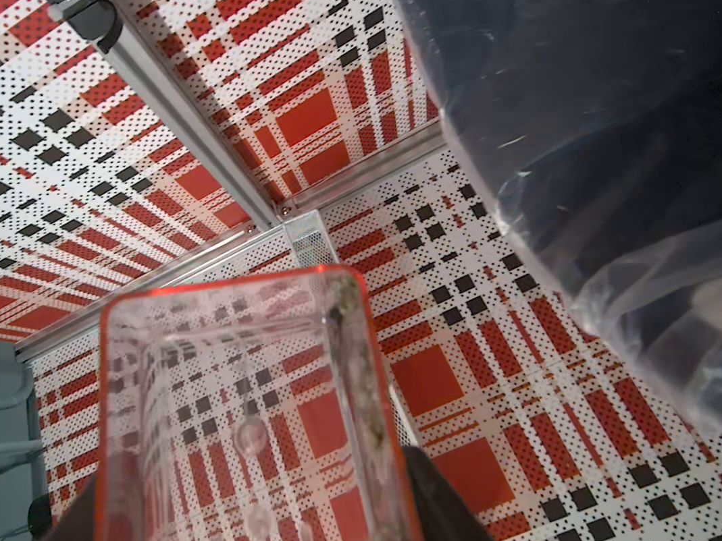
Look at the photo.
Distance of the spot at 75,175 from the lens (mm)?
approximately 420mm
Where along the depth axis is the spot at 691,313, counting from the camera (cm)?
approximately 14.8cm
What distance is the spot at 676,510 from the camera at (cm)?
approximately 60.4cm
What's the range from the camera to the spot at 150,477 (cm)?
approximately 7.9cm
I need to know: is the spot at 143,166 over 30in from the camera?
no
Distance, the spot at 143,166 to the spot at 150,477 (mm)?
approximately 463mm
